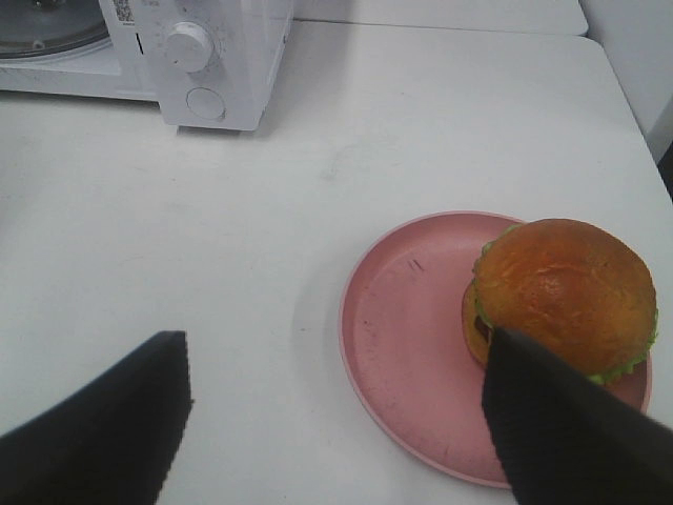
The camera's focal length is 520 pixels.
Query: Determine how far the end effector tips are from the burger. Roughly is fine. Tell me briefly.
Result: Approximately 19 cm.
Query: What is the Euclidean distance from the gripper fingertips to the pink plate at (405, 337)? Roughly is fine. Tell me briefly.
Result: 28 cm, roughly.
